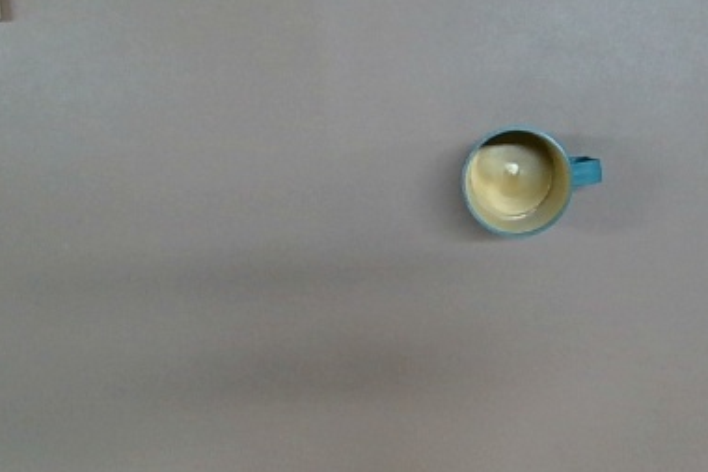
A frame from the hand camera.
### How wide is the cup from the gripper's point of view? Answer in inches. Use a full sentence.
The cup has a width of 3.7 in.

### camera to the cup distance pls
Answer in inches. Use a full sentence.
Seen from the camera, the cup lies at a depth of 24.5 in.

